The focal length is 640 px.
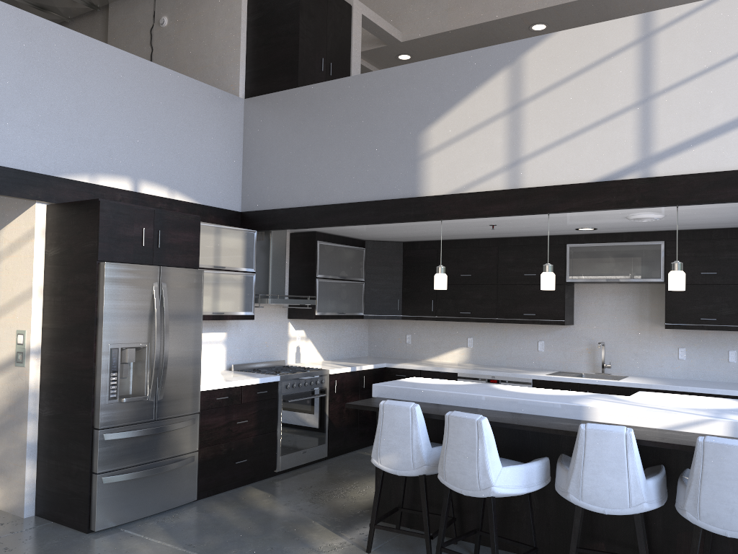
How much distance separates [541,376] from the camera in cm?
618

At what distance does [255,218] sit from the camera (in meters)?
6.02

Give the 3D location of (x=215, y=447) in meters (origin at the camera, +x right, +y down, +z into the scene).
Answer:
(-1.21, 1.26, 5.01)

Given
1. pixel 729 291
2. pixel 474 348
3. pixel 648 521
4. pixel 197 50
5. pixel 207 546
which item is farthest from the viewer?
pixel 474 348

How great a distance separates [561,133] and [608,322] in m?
2.70

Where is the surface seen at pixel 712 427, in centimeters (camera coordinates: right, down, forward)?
(184, 75, 342)

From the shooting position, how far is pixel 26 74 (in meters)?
4.41

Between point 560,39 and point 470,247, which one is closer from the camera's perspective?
point 560,39

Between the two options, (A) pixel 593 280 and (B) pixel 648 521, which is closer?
(B) pixel 648 521

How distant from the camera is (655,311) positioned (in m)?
6.27

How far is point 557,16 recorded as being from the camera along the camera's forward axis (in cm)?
672

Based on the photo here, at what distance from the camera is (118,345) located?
4255 millimetres

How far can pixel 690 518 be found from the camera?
9.88 ft

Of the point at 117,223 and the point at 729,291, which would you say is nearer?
the point at 117,223

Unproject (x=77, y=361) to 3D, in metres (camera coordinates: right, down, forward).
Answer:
(-1.95, 0.50, 4.28)

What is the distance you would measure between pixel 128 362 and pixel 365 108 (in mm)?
2797

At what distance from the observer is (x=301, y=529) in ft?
14.2

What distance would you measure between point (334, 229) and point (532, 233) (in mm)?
2000

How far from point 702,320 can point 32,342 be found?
5.50 meters

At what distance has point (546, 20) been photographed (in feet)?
22.4

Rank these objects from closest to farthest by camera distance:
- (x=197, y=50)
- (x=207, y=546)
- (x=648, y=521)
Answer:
1. (x=648, y=521)
2. (x=207, y=546)
3. (x=197, y=50)

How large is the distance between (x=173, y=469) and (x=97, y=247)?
5.51ft

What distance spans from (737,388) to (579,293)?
5.69ft
